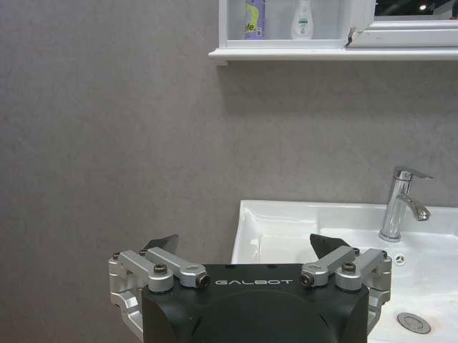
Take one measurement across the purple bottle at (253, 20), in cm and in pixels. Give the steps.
True span: about 4.1 cm
Opposite edges: (245, 20), (264, 20)
Span in pixels = 264 - 245 = 19 px
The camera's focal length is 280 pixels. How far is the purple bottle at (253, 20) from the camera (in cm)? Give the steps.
Depth = focal length * true span / span in pixels = 280 * 4.1 / 19 = 60.4 cm
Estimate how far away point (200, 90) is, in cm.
75.4
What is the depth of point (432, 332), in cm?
59.8
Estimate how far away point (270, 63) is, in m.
0.720
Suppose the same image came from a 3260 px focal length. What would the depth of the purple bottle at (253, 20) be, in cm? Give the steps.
Depth = focal length * true span / span in pixels = 3260 * 4.1 / 19 = 703.5 cm
